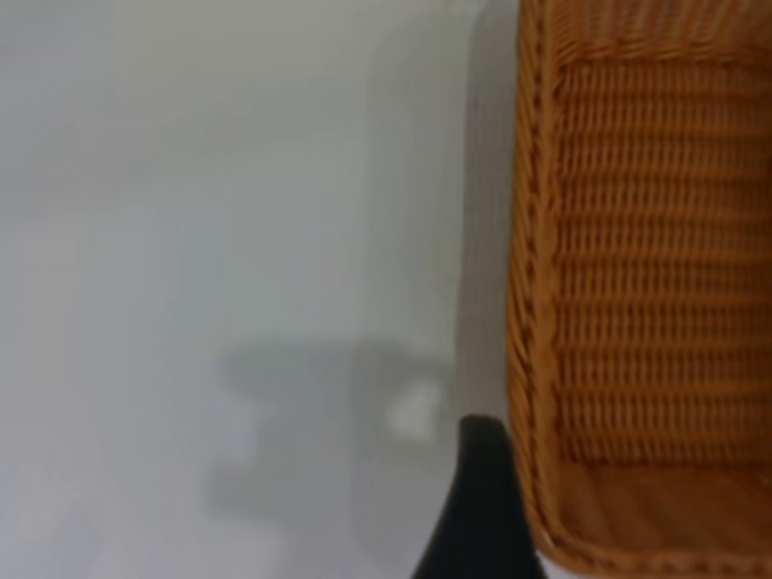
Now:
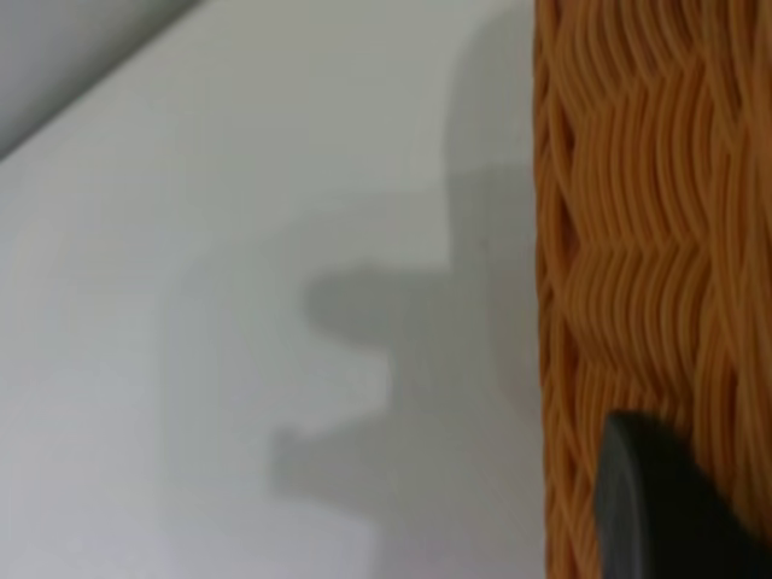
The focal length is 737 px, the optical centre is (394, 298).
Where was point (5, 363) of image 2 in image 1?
[106, 59]
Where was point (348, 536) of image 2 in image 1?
[310, 269]
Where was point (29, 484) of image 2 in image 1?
[91, 149]
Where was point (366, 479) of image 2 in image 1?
[337, 235]
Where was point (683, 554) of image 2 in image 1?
on the gripper
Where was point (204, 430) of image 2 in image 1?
[234, 159]
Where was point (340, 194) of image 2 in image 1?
[392, 37]
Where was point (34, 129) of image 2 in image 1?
out of view
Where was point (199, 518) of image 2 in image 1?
[208, 218]
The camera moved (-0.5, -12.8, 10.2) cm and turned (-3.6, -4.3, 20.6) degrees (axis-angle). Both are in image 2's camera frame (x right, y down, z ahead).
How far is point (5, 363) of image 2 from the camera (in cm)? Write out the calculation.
Same point in image 1: (106, 59)
Lens distortion: small
With the camera's turn undone = (106, 59) rotated by (3.6, 4.3, -20.6) degrees = (90, 122)
Parallax in y = 122 - 363 = -241 px
Pixels from centre = 122 - 298 = -176 px
Depth = (focal length · move down - pixels from centre · move ahead) / parallax = (737 · (-12.8) - (-176) · 10.2) / (-241) = (-9433.6 - (-1795.2)) / (-241) = -7638.4 / (-241) = 31.7 cm
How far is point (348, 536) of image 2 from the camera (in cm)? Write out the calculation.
Same point in image 1: (310, 269)
Lens distortion: small
With the camera's turn undone = (310, 269) rotated by (3.6, 4.3, -20.6) degrees = (351, 245)
Parallax in y = 245 - 536 = -291 px
Pixels from centre = 245 - 298 = -53 px
Depth = (focal length · move down - pixels from centre · move ahead) / parallax = (737 · (-12.8) - (-53) · 10.2) / (-291) = (-9433.6 - (-540.6)) / (-291) = -8893 / (-291) = 30.6 cm
